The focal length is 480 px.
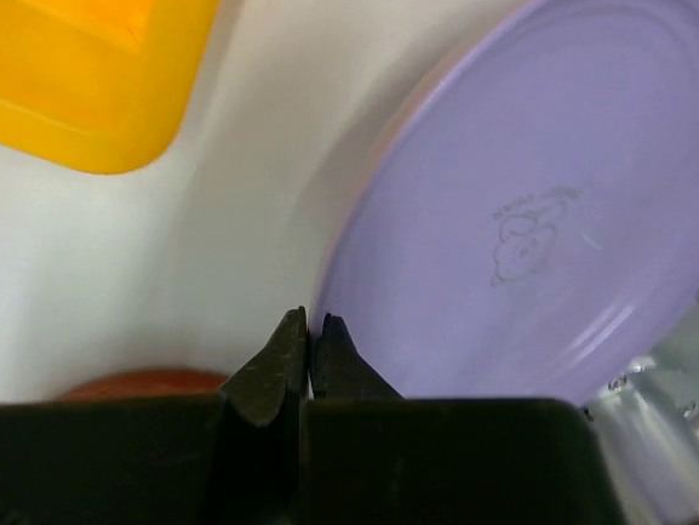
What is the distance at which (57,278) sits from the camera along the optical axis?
193mm

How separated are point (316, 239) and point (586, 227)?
0.113 m

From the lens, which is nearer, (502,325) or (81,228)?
(81,228)

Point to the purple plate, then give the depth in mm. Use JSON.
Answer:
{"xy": [536, 206], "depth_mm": 181}

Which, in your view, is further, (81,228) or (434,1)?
(81,228)

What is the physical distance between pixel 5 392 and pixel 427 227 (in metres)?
0.216

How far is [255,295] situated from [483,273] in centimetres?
9.7

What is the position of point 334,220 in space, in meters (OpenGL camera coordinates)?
(-0.006, 0.017, -0.190)

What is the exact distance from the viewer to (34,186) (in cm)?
17.1

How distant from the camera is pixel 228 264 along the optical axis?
7.78 inches

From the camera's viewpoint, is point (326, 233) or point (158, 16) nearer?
point (158, 16)

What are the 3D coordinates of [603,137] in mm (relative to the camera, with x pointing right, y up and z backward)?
(92, 45, -172)

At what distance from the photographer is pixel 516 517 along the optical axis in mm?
30

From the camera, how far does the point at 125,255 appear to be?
0.191m

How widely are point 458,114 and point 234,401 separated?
104 mm

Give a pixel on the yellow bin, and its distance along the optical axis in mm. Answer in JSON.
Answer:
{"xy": [75, 73], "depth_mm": 122}

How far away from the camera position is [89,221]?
18.1cm

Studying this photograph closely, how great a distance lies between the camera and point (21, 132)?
0.105 meters

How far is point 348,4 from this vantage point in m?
0.148
